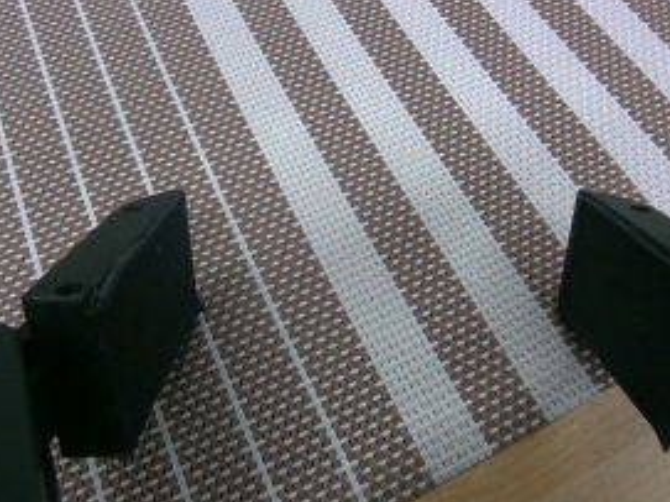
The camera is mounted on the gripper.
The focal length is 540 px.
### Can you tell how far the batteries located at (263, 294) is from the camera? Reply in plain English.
The camera can't see the batteries from here.

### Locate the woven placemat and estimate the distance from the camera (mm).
(354, 174), 115 mm

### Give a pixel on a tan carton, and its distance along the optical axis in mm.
I don't see a tan carton.

